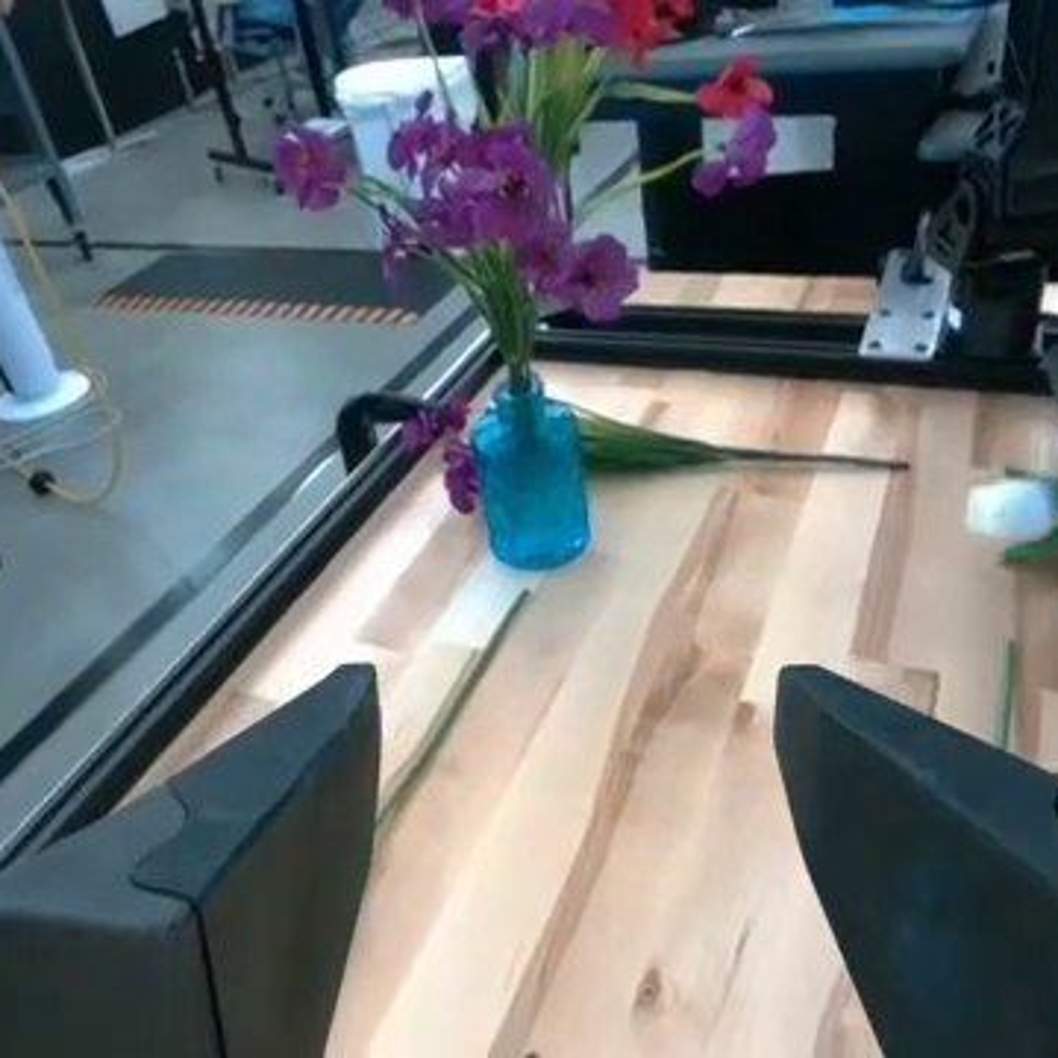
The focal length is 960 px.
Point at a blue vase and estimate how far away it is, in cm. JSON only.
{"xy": [524, 439], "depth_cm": 53.6}
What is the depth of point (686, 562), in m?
0.554
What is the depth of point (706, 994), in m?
0.354
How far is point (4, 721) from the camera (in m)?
1.815
